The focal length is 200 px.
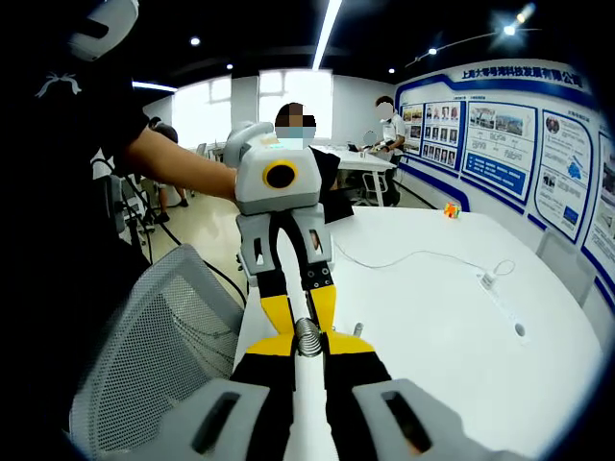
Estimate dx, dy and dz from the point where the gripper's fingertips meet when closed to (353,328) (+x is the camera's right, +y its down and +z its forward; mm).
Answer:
(67, 93, 191)

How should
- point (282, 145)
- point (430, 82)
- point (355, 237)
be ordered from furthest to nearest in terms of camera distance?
point (430, 82) > point (355, 237) > point (282, 145)

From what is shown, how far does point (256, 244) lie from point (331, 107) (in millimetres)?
4749

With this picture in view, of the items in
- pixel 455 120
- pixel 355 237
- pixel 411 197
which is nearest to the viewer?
pixel 355 237

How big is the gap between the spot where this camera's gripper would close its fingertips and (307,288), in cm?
4.4

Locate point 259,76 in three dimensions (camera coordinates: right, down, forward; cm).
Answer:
(-117.7, -371.4, 345.8)

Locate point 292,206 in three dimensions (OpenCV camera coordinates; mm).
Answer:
(-17, -29, 187)

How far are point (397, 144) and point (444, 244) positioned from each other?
2.120 m

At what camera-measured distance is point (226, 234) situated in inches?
87.53

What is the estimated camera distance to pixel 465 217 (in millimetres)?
795

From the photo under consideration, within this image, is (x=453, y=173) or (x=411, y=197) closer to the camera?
(x=453, y=173)

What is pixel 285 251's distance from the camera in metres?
0.526

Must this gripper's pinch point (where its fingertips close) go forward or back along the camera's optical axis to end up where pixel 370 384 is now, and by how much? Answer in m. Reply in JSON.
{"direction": "back", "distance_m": 0.072}

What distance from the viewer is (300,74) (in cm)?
348.7

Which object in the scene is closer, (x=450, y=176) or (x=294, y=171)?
(x=294, y=171)

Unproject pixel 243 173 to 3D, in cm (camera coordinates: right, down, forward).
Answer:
(-5.3, -5.1, 14.8)

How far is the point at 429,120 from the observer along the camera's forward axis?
2.665 metres

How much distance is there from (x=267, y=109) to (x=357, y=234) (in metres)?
4.519

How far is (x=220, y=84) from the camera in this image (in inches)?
135.99

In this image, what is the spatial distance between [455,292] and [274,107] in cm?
480.3

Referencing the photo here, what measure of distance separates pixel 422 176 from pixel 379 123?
1773 millimetres

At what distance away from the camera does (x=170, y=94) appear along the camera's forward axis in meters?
3.307

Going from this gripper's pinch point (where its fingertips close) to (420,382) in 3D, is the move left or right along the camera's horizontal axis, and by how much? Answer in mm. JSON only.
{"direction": "right", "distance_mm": 160}

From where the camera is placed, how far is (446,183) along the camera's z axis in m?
2.572

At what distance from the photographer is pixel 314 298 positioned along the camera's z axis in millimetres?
158

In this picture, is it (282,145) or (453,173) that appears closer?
(282,145)

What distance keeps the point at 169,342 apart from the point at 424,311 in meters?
0.442
